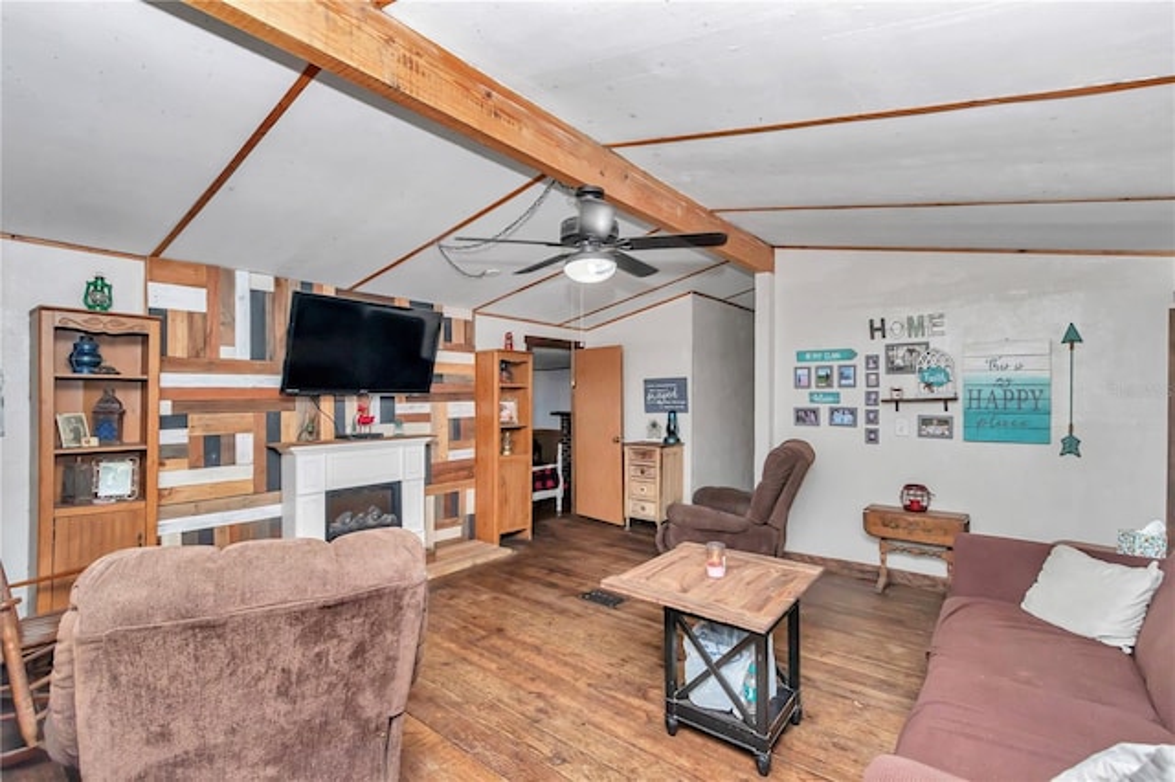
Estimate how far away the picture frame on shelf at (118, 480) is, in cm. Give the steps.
Endpoints: (93, 480), (139, 480)
Real span ≈ 25.6 cm
Span in pixels = 139 − 93 = 46 px
Focal length ≈ 550 px
Depth = focal length × real span / span in pixels = 550 × 25.6 / 46 = 306.1 cm
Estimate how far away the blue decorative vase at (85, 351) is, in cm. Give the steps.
Endpoints: (85, 334), (85, 374)
Real span ≈ 21.8 cm
Span in pixels = 374 − 334 = 40 px
Depth = focal length × real span / span in pixels = 550 × 21.8 / 40 = 299.8 cm
